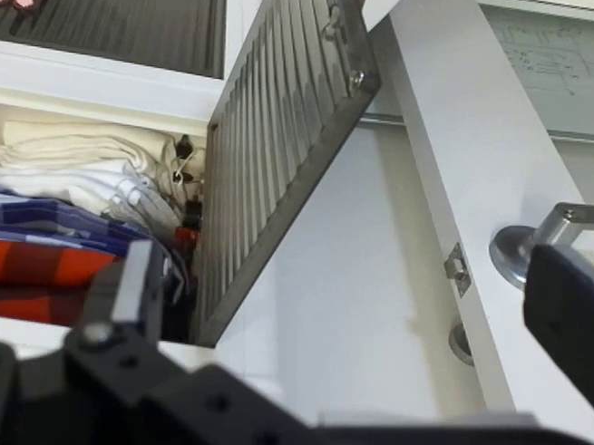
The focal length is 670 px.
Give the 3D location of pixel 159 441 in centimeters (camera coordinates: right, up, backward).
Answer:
(-2.0, -3.1, -9.4)

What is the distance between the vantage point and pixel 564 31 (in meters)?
1.381

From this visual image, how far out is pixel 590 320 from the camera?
144 mm

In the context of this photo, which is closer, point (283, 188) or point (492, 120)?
point (283, 188)

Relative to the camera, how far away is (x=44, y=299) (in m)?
0.464

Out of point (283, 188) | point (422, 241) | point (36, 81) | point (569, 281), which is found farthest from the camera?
point (422, 241)

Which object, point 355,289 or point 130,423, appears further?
point 355,289

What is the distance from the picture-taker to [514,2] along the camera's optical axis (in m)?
1.330

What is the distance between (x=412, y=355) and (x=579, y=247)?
214 mm

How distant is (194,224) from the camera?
0.546 m

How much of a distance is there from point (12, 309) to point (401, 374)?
46.2 cm

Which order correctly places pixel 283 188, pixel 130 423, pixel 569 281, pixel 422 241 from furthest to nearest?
pixel 422 241 > pixel 283 188 > pixel 569 281 > pixel 130 423

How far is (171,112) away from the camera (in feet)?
1.649

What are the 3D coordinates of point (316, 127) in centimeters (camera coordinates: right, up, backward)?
(0.7, 3.8, -26.8)

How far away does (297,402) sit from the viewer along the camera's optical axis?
719mm

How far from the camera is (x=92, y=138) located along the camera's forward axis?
52.6 cm

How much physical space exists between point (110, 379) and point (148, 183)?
448 millimetres

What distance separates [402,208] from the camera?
952mm

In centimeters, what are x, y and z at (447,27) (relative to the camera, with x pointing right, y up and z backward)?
(22.6, 29.8, -103.9)

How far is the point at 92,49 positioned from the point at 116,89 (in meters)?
0.063

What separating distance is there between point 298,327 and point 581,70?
85.7 centimetres

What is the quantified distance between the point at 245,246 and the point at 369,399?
470 millimetres
